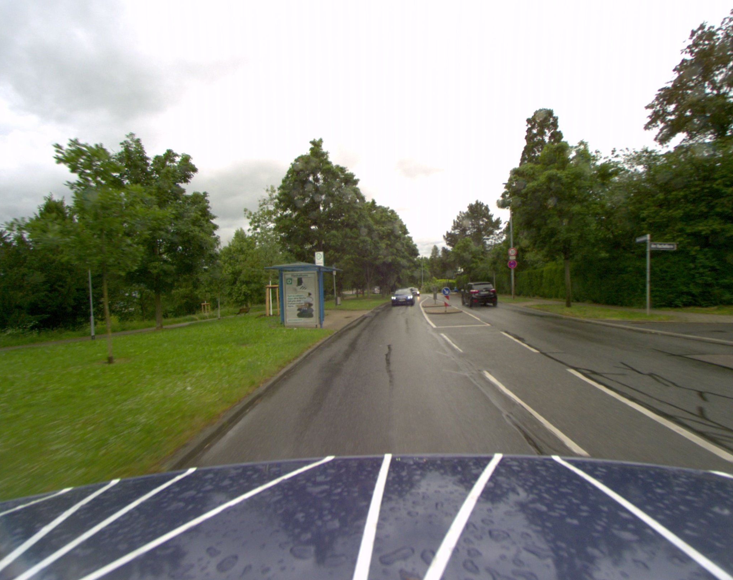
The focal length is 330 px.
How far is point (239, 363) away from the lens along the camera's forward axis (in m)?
7.13

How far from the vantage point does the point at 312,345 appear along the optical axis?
9.15m

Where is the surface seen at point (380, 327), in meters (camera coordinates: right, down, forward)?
(0.65, 1.55, 13.31)

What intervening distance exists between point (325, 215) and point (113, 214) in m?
15.1

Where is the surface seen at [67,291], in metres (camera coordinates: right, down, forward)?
(-18.72, 0.09, 22.03)

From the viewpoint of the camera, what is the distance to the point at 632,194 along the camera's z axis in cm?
1358

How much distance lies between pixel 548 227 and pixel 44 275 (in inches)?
1066

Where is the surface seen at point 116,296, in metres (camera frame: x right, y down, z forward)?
(-18.34, 0.52, 25.58)

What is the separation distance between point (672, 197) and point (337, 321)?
1647 cm

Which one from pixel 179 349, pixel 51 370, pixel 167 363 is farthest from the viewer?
pixel 179 349

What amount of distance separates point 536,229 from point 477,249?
22.9 meters

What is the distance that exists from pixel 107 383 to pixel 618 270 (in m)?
19.2

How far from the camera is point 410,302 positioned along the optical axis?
2800 centimetres

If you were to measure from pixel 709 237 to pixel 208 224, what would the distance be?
73.4 ft

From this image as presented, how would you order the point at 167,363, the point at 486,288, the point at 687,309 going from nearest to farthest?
the point at 167,363, the point at 687,309, the point at 486,288

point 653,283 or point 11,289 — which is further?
point 11,289

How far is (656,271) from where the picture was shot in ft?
41.6

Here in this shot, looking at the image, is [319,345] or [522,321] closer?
[319,345]

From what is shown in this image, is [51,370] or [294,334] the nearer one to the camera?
[51,370]

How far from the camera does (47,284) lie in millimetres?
22126

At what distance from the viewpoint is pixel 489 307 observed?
2008 cm

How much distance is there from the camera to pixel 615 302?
15.3 m

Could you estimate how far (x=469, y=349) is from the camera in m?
7.98
